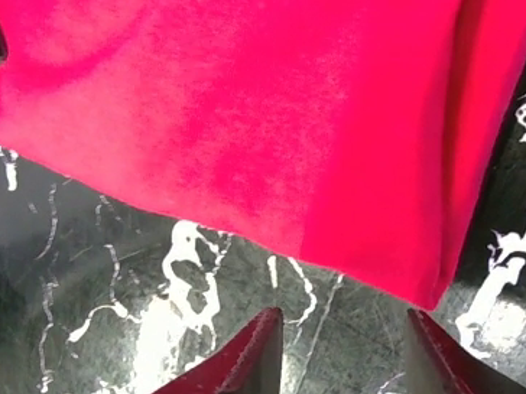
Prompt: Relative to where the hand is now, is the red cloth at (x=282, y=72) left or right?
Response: left

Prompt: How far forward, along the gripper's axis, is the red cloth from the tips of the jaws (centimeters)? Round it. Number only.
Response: 5

